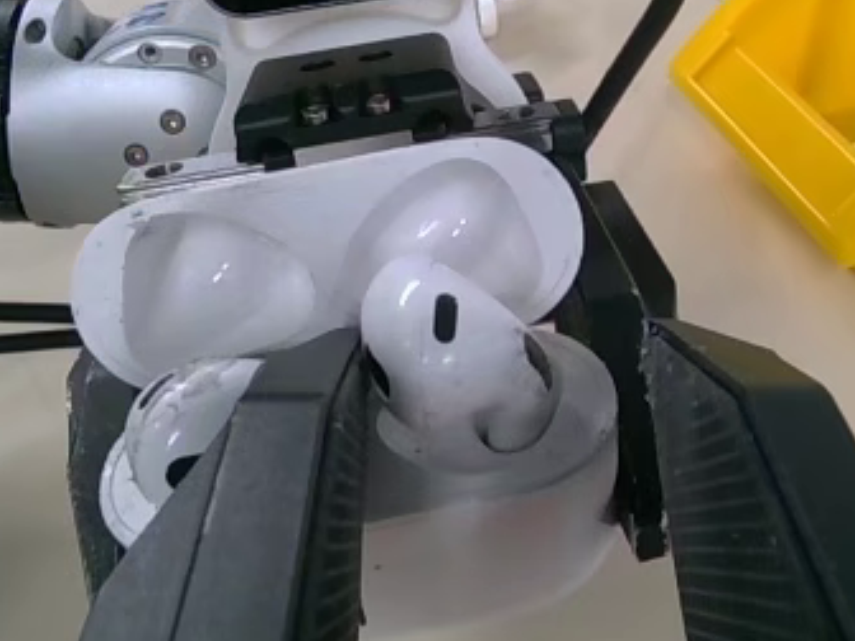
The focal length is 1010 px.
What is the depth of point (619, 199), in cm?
18.3
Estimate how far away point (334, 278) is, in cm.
12.3
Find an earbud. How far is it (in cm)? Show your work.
Position in the image: (461, 372)
Opposite edges: (440, 266), (480, 465)
Size in pixels = sqrt((480 - 440)^2 + (465 - 266)^2) = 203 px
Physical size ≈ 2.1 cm
Distance from the camera = focal length * physical size / size in pixels = 1010 * 2.1 / 203 = 10.4 cm
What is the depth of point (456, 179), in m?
0.12
